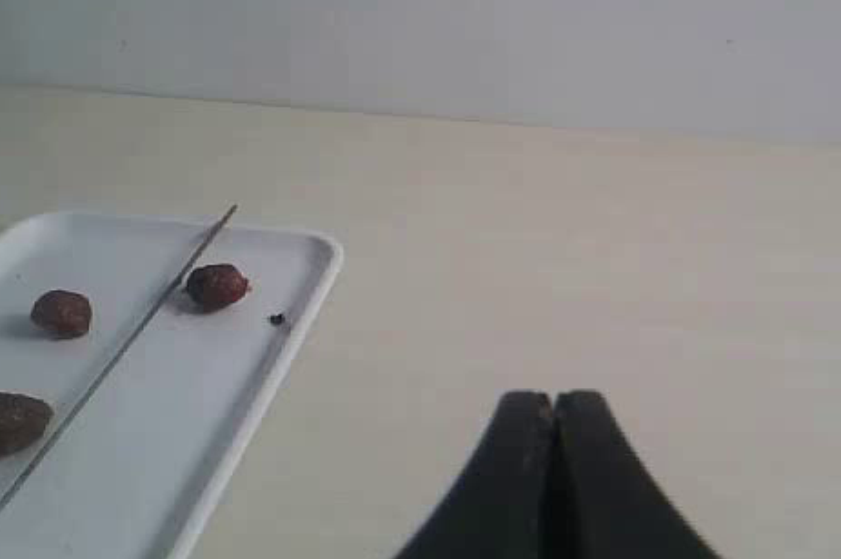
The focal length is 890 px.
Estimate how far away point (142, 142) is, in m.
0.639
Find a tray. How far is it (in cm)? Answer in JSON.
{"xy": [187, 425], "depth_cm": 39.8}
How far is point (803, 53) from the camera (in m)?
0.646
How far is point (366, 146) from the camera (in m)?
0.655
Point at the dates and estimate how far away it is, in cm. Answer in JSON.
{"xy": [6, 421], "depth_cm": 37.1}
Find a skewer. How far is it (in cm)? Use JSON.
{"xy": [113, 363], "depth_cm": 43.1}
